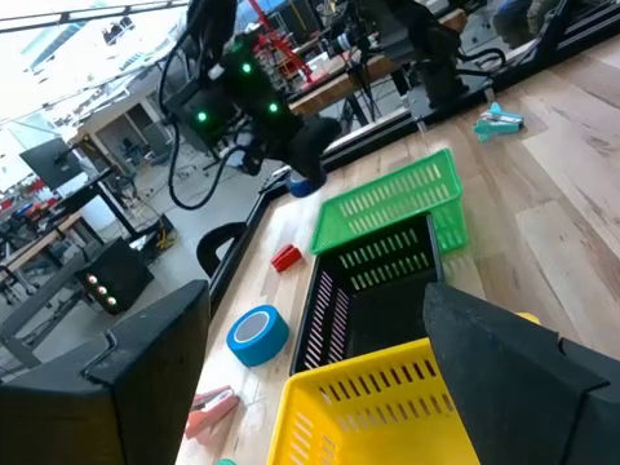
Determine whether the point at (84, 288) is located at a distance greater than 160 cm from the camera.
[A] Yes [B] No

[A]

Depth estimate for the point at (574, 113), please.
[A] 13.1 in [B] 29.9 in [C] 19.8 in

[C]

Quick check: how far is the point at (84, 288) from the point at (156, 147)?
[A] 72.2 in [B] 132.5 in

[A]

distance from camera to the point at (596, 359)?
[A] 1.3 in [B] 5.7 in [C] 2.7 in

[C]

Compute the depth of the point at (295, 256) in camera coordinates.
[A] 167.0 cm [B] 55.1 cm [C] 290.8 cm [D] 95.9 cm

[B]

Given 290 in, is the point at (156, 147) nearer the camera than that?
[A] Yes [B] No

[A]

